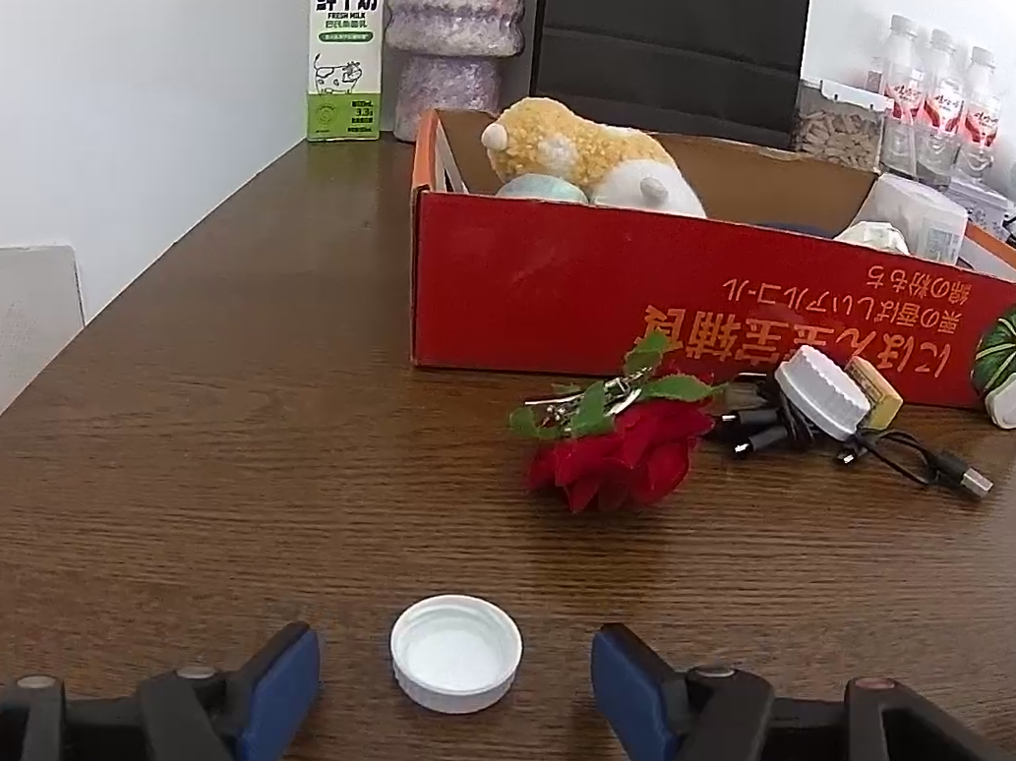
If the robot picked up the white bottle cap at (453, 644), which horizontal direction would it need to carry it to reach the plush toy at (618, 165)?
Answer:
right
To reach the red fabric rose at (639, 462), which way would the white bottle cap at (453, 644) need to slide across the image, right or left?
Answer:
right
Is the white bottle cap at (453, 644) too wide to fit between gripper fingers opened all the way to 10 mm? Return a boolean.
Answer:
true
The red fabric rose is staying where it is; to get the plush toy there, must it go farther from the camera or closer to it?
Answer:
closer
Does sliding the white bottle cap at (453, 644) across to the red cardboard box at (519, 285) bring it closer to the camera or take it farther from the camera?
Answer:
farther
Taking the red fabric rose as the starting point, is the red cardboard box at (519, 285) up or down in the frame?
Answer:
up
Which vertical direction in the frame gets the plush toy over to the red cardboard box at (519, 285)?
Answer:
down
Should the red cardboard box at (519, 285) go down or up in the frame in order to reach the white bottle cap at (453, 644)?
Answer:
down
